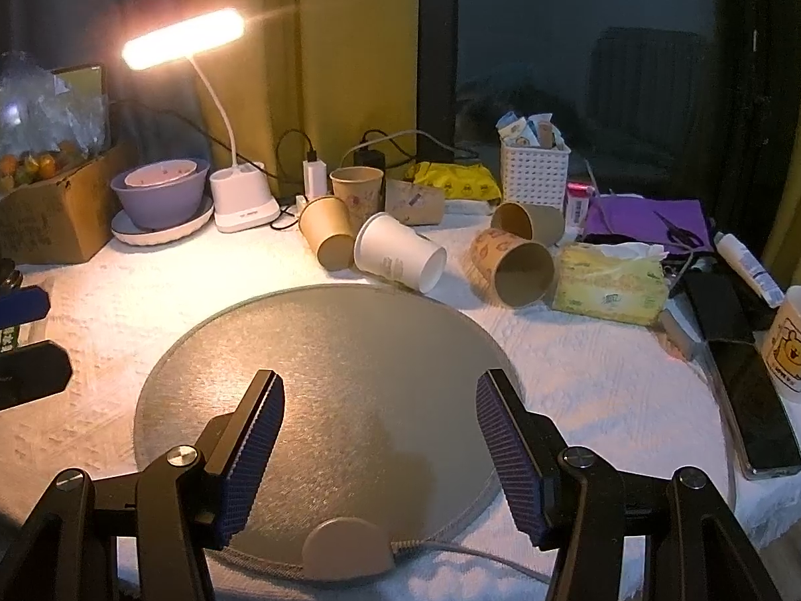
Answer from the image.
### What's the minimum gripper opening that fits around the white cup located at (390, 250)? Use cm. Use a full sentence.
The width of the white cup located at (390, 250) is 5.8cm.

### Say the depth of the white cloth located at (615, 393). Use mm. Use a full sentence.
The white cloth located at (615, 393) has a depth from the camera of 291mm.

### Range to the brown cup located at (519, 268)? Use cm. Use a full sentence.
The distance between the lens and the brown cup located at (519, 268) is 41.3cm.

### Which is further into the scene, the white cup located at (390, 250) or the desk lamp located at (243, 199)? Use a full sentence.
Between the white cup located at (390, 250) and the desk lamp located at (243, 199), the more distant from the lens is the desk lamp.

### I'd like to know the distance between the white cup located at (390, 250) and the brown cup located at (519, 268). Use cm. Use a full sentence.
A straight line from the white cup located at (390, 250) to the brown cup located at (519, 268) would be 13.7cm long.

